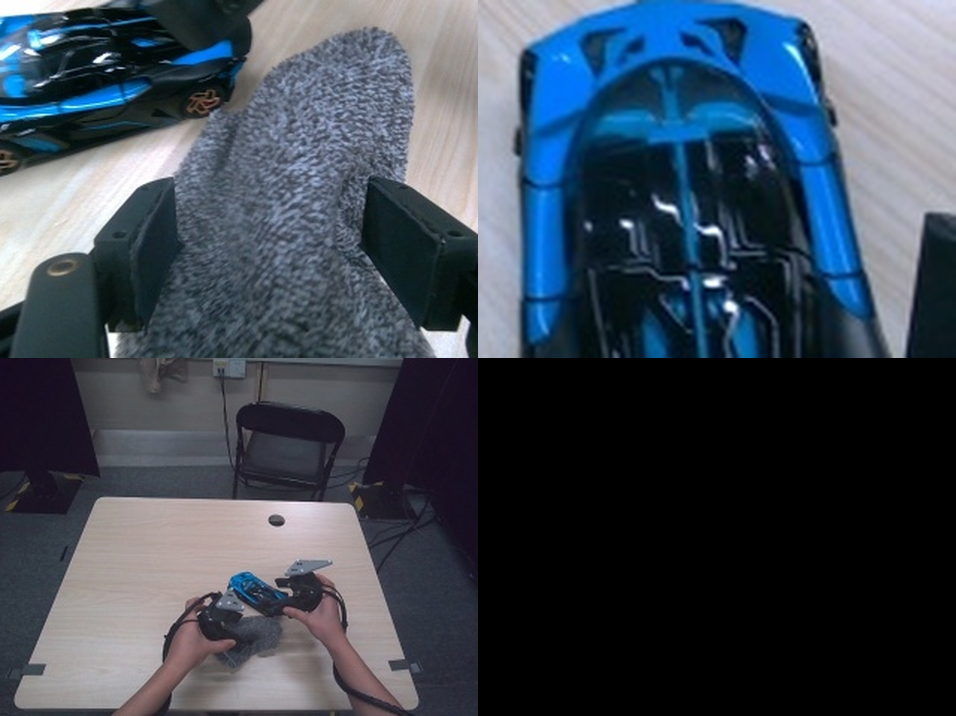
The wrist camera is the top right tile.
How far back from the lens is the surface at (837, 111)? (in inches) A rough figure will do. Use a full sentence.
From the lens, the surface at (837, 111) is about 8in away.
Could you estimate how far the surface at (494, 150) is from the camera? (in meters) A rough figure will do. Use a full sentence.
The surface at (494, 150) appears at a camera distance of 0.19m.
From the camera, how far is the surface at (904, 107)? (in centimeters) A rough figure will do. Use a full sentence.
Seen from the camera, the surface at (904, 107) lies at a depth of 19cm.
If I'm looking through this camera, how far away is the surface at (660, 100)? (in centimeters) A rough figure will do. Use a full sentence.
The z-distance from the camera to the surface at (660, 100) is 16cm.
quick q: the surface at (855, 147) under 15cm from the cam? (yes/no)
No
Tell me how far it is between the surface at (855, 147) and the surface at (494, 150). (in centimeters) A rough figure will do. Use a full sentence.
As the crow flies, the surface at (855, 147) to the surface at (494, 150) is 9cm.
